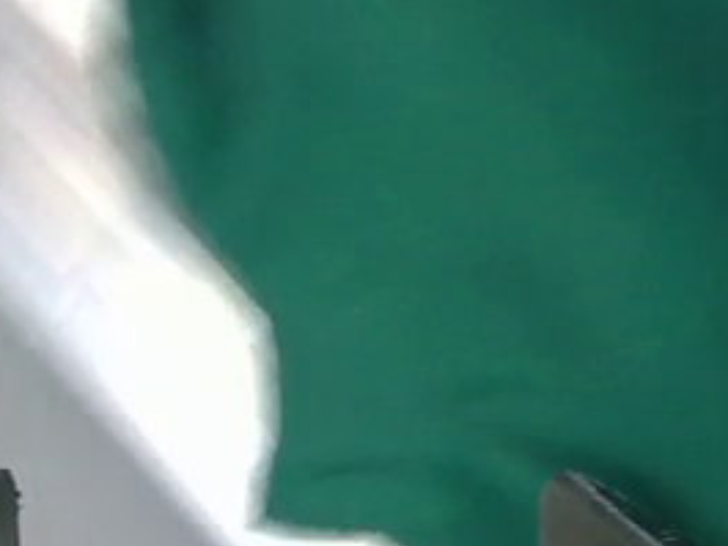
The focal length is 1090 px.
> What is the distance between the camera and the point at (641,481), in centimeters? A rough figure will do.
24
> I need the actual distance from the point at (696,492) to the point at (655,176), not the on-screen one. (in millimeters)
70
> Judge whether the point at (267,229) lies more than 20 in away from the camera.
nope
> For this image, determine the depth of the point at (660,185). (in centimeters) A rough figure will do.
22
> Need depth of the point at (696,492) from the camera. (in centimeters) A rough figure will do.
24
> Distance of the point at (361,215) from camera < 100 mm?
nope
